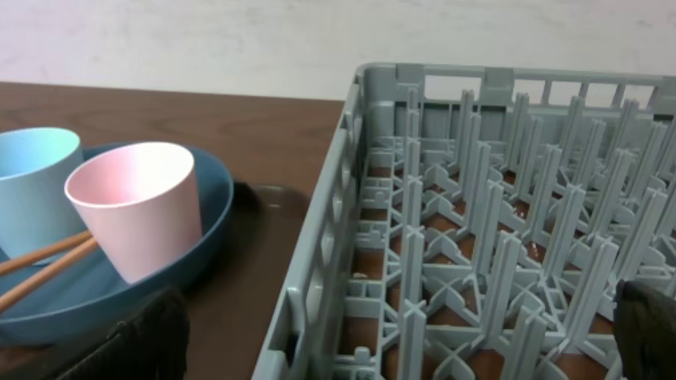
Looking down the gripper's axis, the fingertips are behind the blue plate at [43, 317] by 103 millimetres.
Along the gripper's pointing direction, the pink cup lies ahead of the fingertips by 157 millimetres.
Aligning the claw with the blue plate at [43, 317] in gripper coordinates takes 188 millimetres left and 100 millimetres down.
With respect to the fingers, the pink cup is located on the left.
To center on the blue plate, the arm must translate left.
